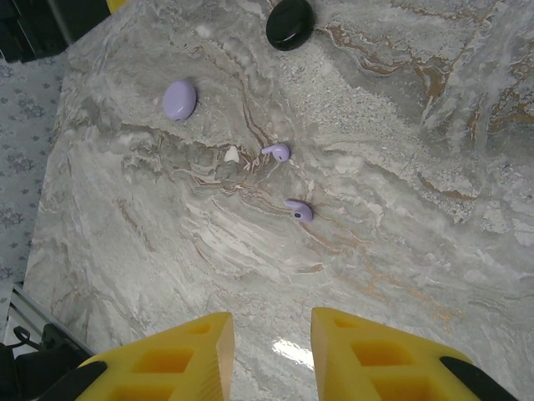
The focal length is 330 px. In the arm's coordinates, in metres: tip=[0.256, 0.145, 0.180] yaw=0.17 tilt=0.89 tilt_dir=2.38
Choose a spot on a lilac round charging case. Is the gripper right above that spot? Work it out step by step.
Lilac round charging case: at (179, 99)
Where the gripper would land: (415, 293)
Offset right in the image ≈ -0.231 m
Offset up in the image ≈ 0.220 m
Image right, in the arm's axes = (cos(yaw), sin(yaw)) = (cos(0.17), sin(0.17)) = (0.986, 0.169)
Image up, in the arm's axes = (-sin(yaw), cos(yaw)) = (-0.169, 0.986)
Move = offset right × image right + offset up × image up = -0.231 × (0.986, 0.169) + 0.220 × (-0.169, 0.986) = (-0.265, 0.178) m
New position = tip + move = (0.256, 0.145) + (-0.265, 0.178) = (-0.009, 0.323) m
Distance to move = √((-0.265)² + 0.178²) = 0.319 m
Lined up (within 0.02 m)? 0.319 ≥ 0.02, so no
